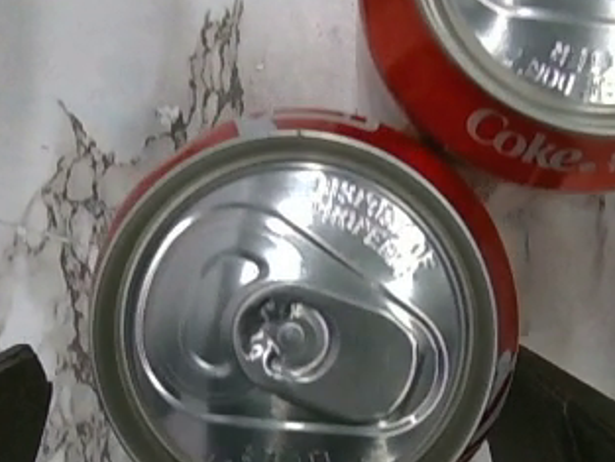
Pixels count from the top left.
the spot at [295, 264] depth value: 4.0 inches
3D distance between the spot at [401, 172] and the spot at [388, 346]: 0.9 inches
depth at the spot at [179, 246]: 4.0 inches
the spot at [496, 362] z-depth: 4.0 inches
